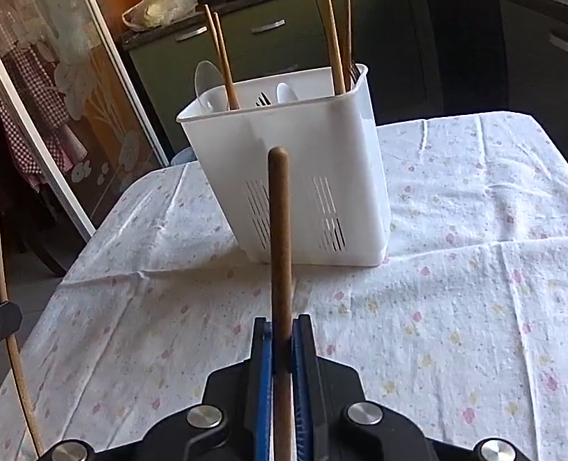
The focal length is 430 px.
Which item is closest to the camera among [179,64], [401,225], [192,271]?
[401,225]

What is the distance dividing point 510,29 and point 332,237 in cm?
86.7

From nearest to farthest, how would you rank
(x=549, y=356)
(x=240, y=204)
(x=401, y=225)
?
(x=549, y=356) → (x=240, y=204) → (x=401, y=225)

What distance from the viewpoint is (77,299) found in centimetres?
45.3

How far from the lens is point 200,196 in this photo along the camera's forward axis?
0.55 metres

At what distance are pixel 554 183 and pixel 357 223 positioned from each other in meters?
0.22

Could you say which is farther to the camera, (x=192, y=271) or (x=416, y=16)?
(x=416, y=16)

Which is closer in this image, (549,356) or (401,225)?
(549,356)

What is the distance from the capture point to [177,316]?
38.2 cm

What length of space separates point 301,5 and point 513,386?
1.79 m

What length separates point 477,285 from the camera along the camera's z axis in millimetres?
310

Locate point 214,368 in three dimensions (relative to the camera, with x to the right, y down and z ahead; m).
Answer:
(-0.055, 0.109, 0.324)

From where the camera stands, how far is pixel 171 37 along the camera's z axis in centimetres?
172.9

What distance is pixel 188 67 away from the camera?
183.0 centimetres

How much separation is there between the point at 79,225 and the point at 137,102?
0.84m

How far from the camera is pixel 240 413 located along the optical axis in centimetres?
8.5

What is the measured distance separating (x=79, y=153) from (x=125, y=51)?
0.73 m

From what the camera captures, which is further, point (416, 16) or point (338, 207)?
point (416, 16)

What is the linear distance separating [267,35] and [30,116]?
42.97 inches

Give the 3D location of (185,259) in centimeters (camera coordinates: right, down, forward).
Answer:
(-10.3, 3.0, 44.3)

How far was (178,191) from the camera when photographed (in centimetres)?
57.5

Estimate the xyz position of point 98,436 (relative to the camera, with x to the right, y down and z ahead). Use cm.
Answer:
(-14.9, 16.7, 29.5)

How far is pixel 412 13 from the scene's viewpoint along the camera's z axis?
5.459ft
